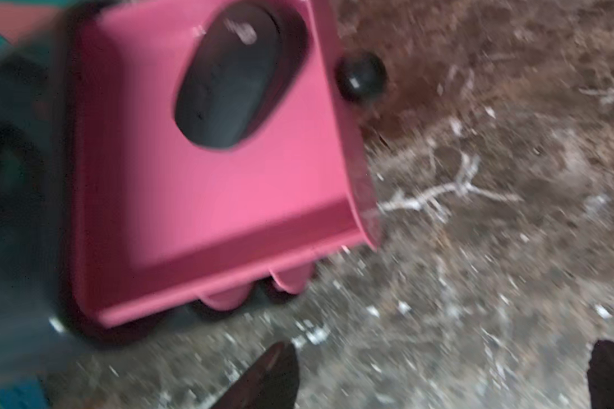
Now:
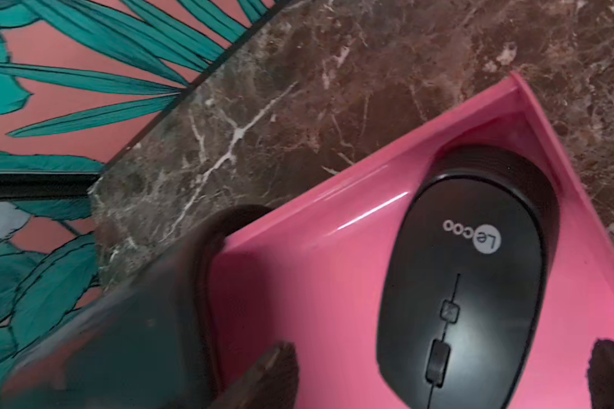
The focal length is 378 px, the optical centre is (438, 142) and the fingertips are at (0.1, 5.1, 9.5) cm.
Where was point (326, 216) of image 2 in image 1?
[165, 26]
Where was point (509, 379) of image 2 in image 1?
[243, 117]
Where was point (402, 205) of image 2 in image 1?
[212, 20]
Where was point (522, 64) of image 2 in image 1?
out of view
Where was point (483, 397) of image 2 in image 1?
[225, 127]
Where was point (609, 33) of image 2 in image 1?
out of view
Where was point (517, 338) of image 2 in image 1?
[251, 92]
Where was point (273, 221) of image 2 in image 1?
[136, 9]
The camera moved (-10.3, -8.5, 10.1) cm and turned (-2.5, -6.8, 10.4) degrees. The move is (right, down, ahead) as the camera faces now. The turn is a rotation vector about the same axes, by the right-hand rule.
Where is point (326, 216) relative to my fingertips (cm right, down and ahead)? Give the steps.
In image 1: (165, 26)
Lens distortion: small, but non-square pixels can throw off triangulation
Estimated depth ≈ 16.0 cm
Right of the camera ≈ -4.8 cm
Down from the camera ≈ 2.9 cm
From the fingertips = (right, down, depth) − fingertips = (-4.8, 2.9, 16.0) − (0.1, 5.1, 9.5) = (-4.9, -2.2, 6.5) cm
Would the fingertips close on that exact spot? no
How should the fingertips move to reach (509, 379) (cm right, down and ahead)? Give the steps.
In image 1: (243, 117)
Lens distortion: small, but non-square pixels can throw off triangulation
Estimated depth ≈ 11.8 cm
Right of the camera ≈ 2.2 cm
Down from the camera ≈ 6.9 cm
From the fingertips = (right, down, depth) − fingertips = (2.2, 6.9, 11.8) − (0.1, 5.1, 9.5) = (2.1, 1.8, 2.3) cm
Would the fingertips close on that exact spot? no
